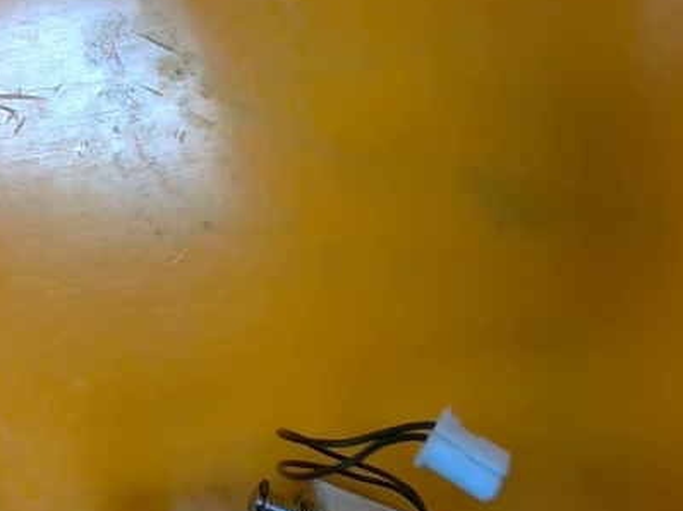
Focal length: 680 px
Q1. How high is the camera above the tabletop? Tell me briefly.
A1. It's 10.4 cm up.

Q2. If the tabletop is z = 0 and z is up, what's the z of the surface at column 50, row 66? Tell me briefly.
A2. It's 0.0 cm up.

